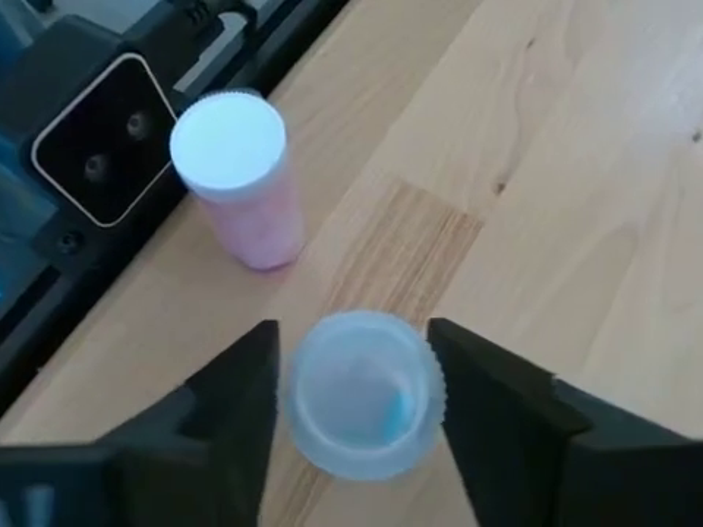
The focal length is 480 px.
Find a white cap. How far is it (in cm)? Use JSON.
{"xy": [229, 132], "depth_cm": 10.8}
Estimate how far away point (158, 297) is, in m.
0.162
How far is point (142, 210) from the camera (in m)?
0.163
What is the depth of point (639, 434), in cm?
6.1
